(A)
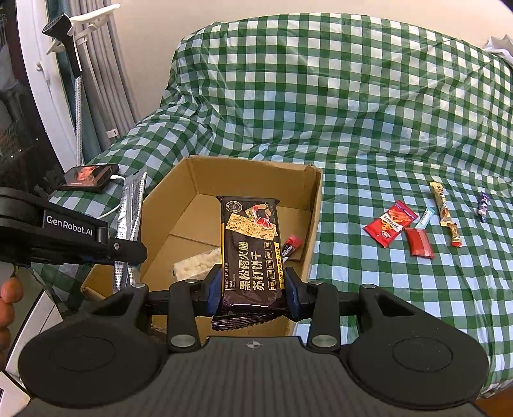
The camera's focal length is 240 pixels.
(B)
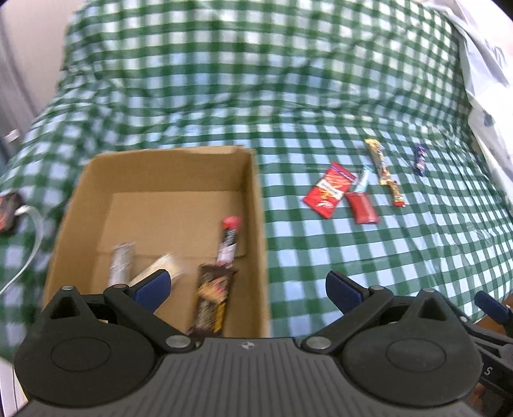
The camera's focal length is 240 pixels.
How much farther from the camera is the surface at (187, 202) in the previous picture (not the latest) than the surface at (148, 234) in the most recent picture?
13.6 centimetres
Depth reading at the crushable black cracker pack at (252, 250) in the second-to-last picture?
15.0 centimetres
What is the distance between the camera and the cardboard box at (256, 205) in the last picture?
30.3 centimetres
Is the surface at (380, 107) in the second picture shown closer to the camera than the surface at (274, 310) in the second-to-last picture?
No
